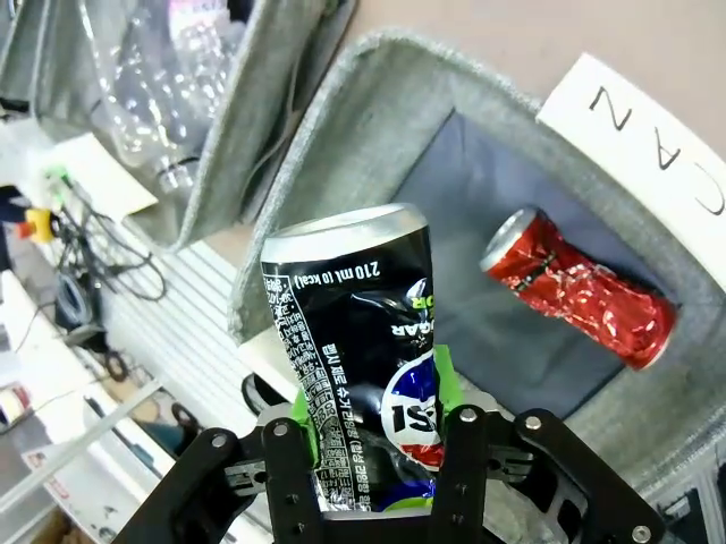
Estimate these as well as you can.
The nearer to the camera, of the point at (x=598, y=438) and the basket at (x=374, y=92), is the basket at (x=374, y=92).
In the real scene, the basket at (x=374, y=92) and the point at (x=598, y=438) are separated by 29 cm, point to point.
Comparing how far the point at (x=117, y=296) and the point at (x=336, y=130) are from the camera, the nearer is the point at (x=336, y=130).
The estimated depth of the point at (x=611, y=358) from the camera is 27 cm.
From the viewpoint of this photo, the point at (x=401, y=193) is 29 cm away.
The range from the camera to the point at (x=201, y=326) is 65 cm.
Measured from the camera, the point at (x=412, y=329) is 10 cm away.
